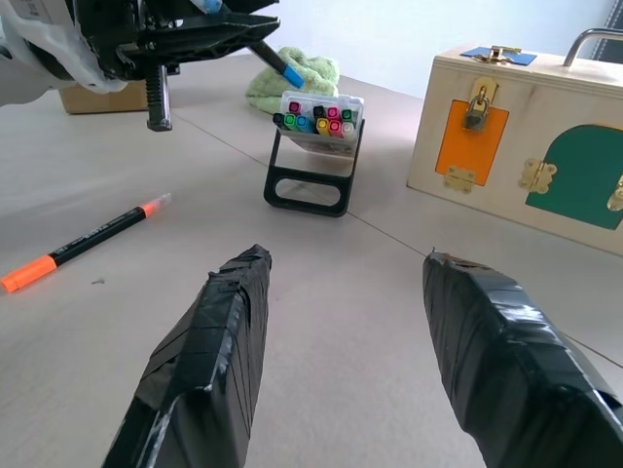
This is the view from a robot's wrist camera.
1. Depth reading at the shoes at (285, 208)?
Not found.
2. Can the camera see the pen holder right now? Return a boolean.
True
3. The point at (360, 368) further away than the point at (483, 435)? Return a boolean.
True
4. At what distance from the camera does the blue cap at (289, 72) appear?
302 mm.
